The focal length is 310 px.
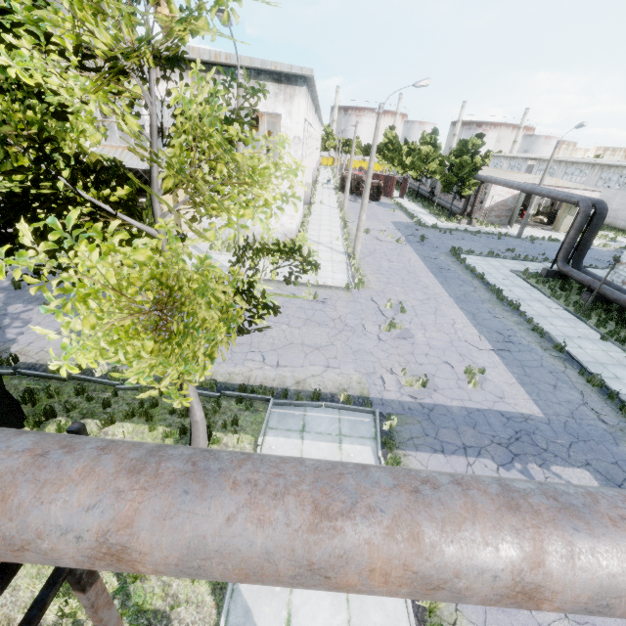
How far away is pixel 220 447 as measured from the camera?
778cm

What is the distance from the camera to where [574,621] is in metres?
5.47

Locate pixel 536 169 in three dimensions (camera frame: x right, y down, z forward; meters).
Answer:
(44.41, -28.47, 62.19)

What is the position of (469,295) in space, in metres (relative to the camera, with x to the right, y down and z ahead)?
(8.89, -0.98, 17.84)

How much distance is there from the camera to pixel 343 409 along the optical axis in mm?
9250

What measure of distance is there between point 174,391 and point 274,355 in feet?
21.7

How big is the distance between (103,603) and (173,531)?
1992 millimetres

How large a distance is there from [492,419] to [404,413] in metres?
2.74

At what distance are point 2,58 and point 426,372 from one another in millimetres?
11712

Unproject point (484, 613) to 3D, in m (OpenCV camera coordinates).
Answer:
(2.99, 5.23, 5.45)

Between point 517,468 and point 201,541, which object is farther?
point 517,468

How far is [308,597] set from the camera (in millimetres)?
5406

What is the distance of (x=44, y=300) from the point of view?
12914mm

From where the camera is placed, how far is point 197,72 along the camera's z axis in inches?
148

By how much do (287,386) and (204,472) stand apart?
8.49 m

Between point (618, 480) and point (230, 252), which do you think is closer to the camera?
point (618, 480)

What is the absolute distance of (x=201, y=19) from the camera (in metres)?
3.37

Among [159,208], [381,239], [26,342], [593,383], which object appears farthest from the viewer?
[381,239]

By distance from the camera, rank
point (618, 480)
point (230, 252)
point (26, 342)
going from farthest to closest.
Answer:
point (230, 252), point (26, 342), point (618, 480)

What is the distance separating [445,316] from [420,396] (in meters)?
6.63

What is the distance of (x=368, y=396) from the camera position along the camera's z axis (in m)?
9.87

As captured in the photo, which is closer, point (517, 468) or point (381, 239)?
point (517, 468)

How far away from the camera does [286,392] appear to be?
9.66 m
